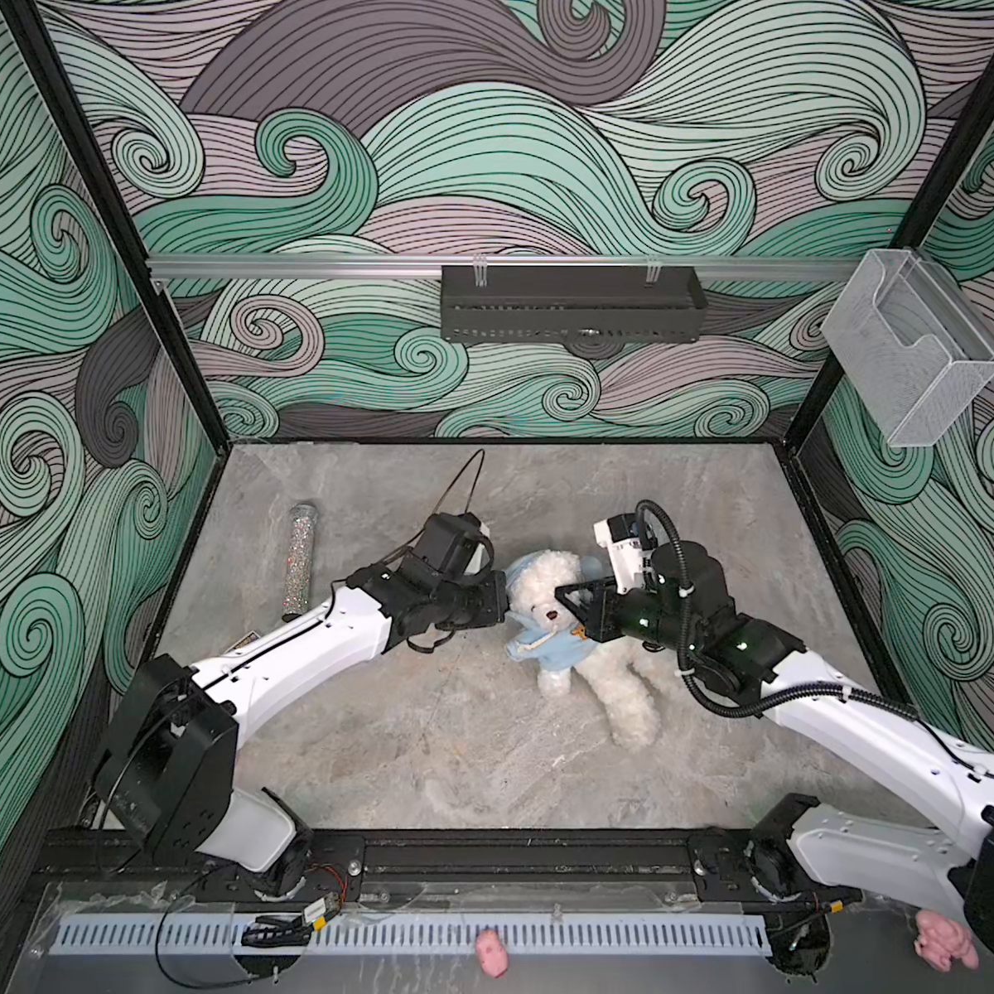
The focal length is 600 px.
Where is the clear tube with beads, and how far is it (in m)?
(301, 517), 1.055 m
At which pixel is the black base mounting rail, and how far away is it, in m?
(444, 865), 0.761 m
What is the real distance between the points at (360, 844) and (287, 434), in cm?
80.0
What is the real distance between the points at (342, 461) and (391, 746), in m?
0.573
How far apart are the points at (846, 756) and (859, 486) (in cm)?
71.0
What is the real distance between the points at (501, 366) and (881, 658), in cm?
81.5
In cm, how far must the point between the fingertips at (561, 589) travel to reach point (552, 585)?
2.0
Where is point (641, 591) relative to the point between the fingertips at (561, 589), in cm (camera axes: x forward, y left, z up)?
-9.1, -8.1, 1.3
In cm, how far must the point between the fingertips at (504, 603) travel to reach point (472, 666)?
14.9
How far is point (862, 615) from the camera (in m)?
1.036
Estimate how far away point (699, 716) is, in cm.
87.4
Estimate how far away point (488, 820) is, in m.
0.788
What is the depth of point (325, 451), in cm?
122.2
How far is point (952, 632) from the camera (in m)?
0.866
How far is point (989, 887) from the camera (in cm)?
41.4
